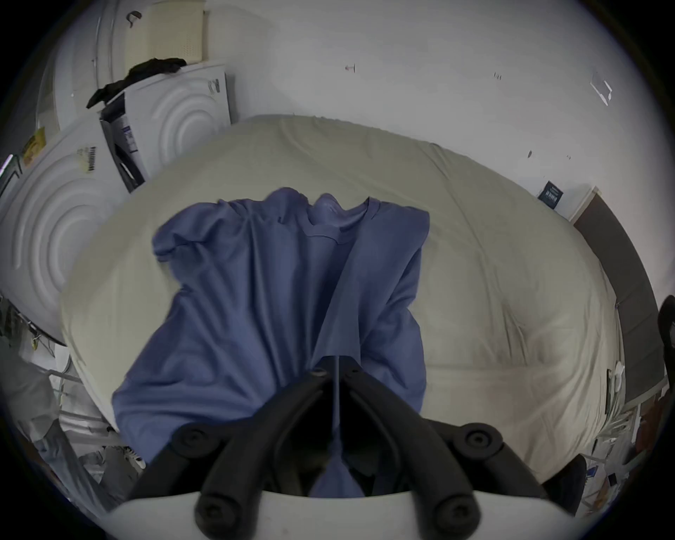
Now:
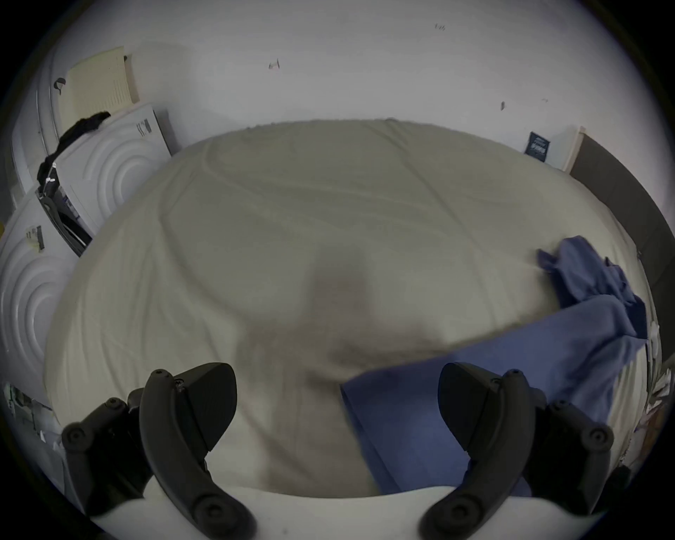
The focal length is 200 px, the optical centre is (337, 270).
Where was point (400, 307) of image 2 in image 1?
[444, 266]
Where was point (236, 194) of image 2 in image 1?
[338, 178]
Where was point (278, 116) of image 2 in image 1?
[340, 113]
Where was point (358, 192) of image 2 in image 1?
[420, 202]
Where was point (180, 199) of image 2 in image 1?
[279, 164]
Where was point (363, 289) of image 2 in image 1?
[427, 253]
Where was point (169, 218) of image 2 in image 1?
[276, 177]
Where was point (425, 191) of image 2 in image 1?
[458, 211]
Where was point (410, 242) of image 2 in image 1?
[449, 238]
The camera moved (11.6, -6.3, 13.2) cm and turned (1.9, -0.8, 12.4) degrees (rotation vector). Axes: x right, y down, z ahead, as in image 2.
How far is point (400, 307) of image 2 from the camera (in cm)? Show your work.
Match in image 1: (444, 266)
Lens distortion: too large to triangulate
Depth by eye ≈ 14.8 cm
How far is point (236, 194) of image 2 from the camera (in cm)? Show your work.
Match in image 1: (338, 178)
Lens distortion: too large to triangulate
Depth by eye ≈ 25.9 cm
